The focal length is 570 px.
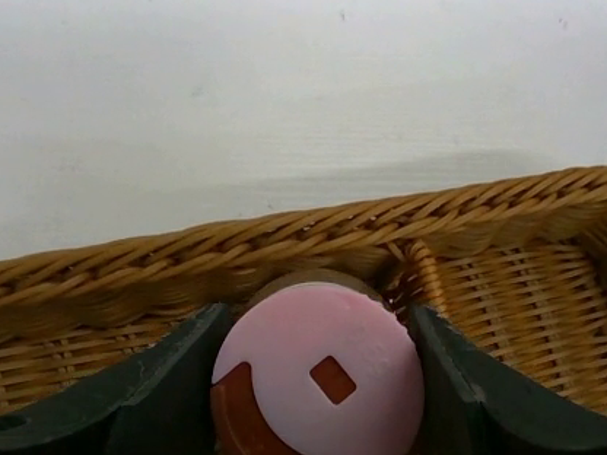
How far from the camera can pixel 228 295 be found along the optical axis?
0.760ft

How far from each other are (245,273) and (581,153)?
0.674ft

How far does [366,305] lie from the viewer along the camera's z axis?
115 millimetres

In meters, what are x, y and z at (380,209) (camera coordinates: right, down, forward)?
(0.028, -0.007, 0.210)

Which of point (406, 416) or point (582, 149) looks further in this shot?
point (582, 149)

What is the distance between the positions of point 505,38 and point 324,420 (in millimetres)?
283

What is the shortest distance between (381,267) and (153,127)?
131 mm

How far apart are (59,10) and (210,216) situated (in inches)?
5.16

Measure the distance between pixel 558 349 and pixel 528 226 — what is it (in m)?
0.061

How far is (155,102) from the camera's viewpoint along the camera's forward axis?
28.2 centimetres

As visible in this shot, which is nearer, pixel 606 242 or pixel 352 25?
pixel 606 242

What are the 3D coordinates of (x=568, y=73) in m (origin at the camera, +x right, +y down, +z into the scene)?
(0.152, -0.089, 0.322)

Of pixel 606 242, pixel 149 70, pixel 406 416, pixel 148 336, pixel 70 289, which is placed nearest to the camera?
pixel 406 416

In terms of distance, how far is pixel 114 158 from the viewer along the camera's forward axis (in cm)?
26.9

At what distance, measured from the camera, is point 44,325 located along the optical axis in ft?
0.703

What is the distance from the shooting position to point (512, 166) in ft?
0.970

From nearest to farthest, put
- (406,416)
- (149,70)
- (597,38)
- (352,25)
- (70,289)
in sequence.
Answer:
(406,416), (70,289), (149,70), (352,25), (597,38)

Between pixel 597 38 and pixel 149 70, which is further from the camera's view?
pixel 597 38

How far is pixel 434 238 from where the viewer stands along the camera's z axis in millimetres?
221

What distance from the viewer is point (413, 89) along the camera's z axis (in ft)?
0.996

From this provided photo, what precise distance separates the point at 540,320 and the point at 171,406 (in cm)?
21.3

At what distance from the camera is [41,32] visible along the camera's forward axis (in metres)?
0.287

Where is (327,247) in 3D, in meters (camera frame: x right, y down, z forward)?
(0.009, 0.007, 0.204)
